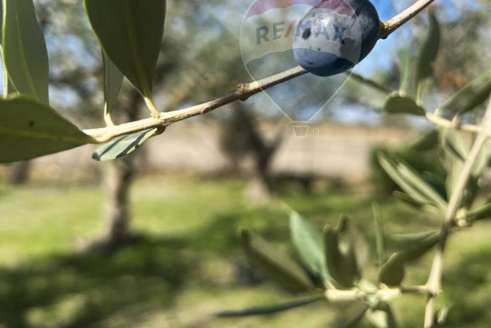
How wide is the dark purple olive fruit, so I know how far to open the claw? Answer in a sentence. My estimate is 1.4 cm.
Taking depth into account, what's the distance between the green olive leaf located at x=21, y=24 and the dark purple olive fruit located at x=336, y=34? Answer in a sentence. It comes to 6.4 cm.
